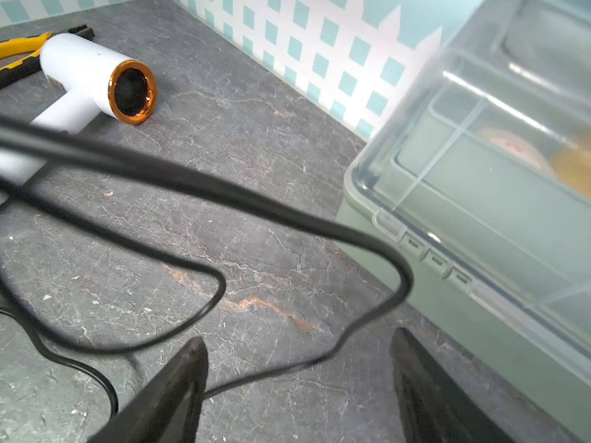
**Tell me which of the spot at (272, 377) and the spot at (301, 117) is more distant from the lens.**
the spot at (301, 117)

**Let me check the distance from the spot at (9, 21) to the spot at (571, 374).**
904 mm

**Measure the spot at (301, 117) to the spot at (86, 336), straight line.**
376 mm

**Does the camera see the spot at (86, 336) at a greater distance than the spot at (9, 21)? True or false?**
false

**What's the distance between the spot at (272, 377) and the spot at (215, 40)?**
545 mm

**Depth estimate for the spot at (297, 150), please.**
375 mm

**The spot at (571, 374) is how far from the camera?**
192 mm

